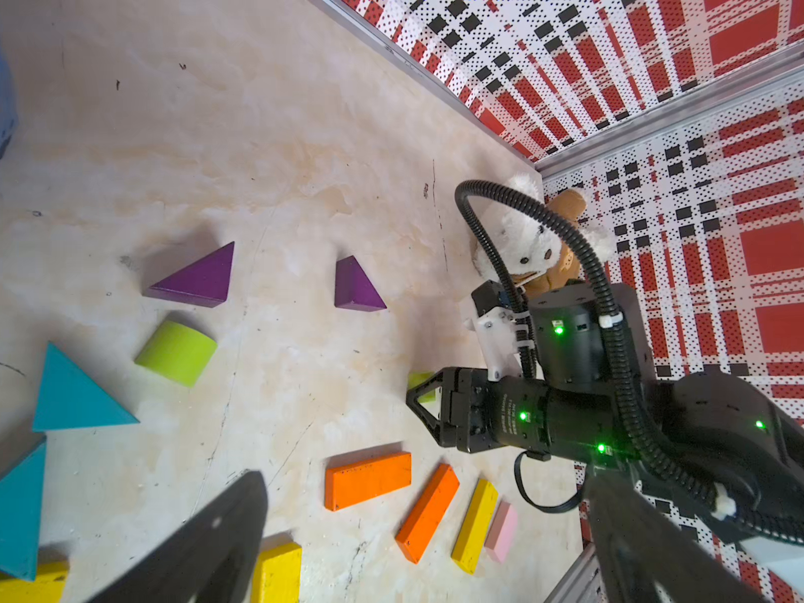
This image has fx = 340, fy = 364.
Would it be a mistake to describe the lime-green block near 178,350 as being to the left of the orange bar near 356,482 in this photo?
no

To shift the view from the lime-green block near 178,350 toward the orange bar near 356,482, should the camera pan left or right?
right

